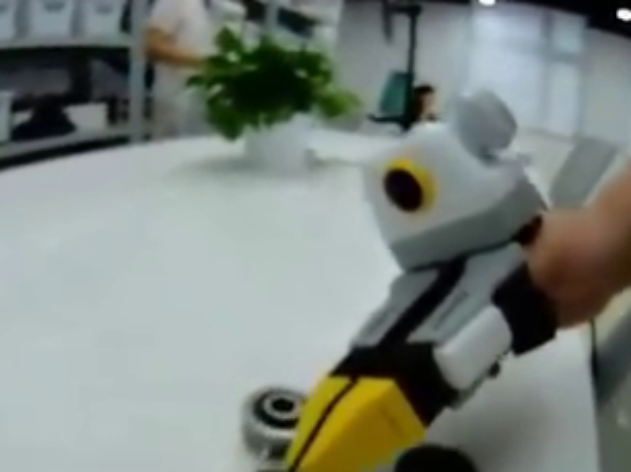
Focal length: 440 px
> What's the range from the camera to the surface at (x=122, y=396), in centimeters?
22.4 cm
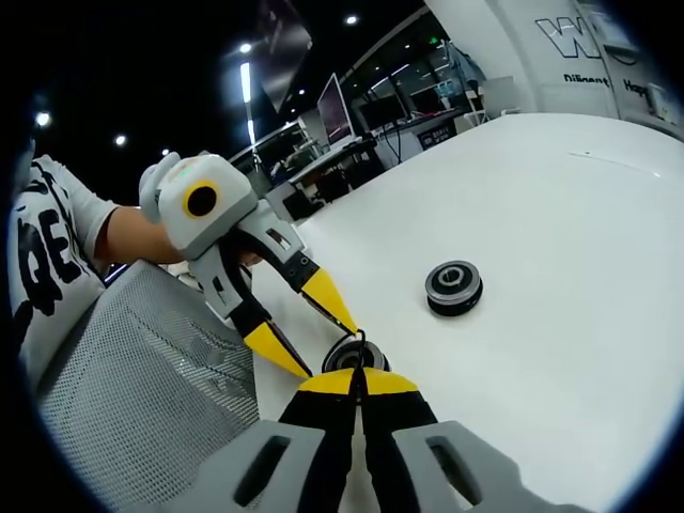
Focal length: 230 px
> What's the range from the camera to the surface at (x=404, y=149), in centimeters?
189.9 cm
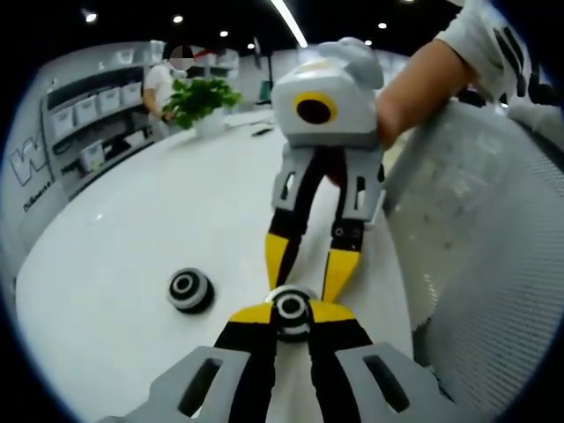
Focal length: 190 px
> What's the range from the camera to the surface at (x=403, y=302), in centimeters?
12.9 cm
